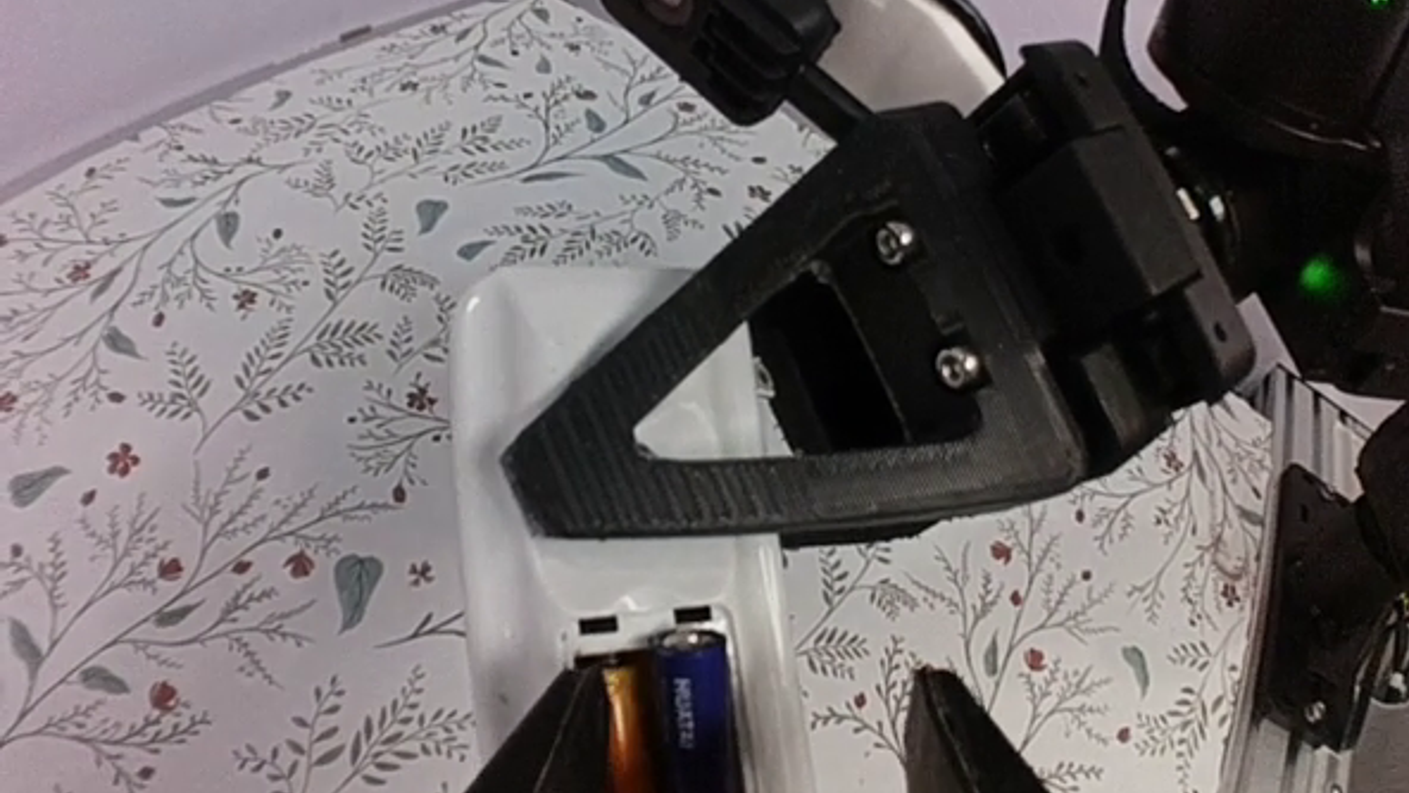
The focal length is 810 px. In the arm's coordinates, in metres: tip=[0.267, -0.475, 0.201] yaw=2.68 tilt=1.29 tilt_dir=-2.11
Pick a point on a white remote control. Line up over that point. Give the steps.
White remote control: at (529, 348)
Where the gripper would land: (739, 734)
Offset right in the image ≈ -0.037 m
Offset up in the image ≈ 0.046 m
Image right, in the arm's axes = (cos(yaw), sin(yaw)) = (cos(2.68), sin(2.68)) = (-0.895, 0.445)
Image up, in the arm's axes = (-sin(yaw), cos(yaw)) = (-0.445, -0.895)
Move = offset right * image right + offset up * image up = -0.037 * (-0.895, 0.445) + 0.046 * (-0.445, -0.895) = (0.013, -0.058) m
Target = tip + move = (0.267, -0.475) + (0.013, -0.058) = (0.280, -0.533) m
Length of the move = sqrt(0.013^2 + (-0.058)^2) = 0.059 m
Lined up before the move (within 0.02 m)? 0.059 >= 0.02, so no
